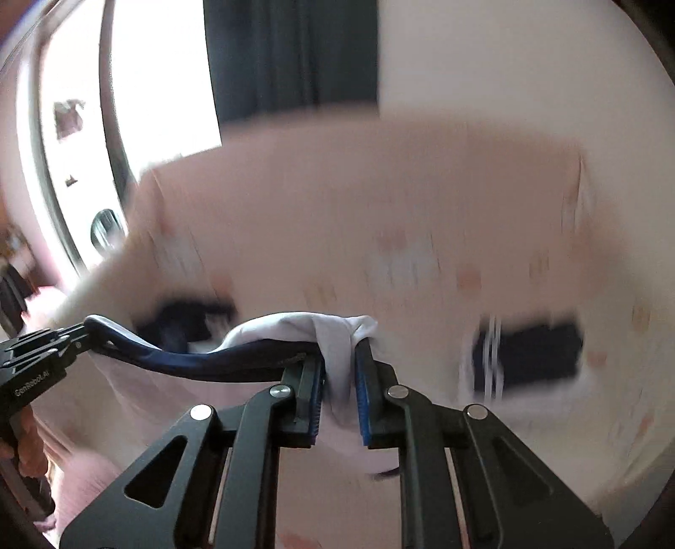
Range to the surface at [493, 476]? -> About 4.2 centimetres.
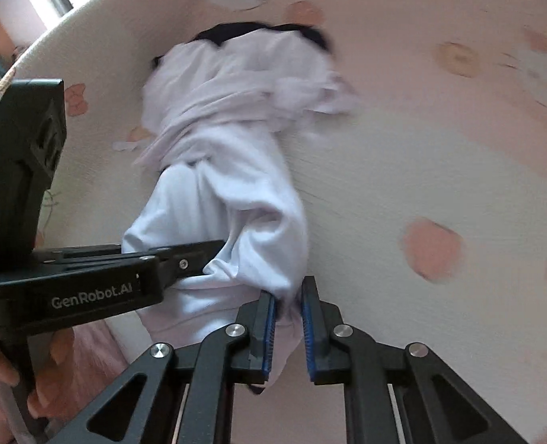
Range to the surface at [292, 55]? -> About 29.0 centimetres.
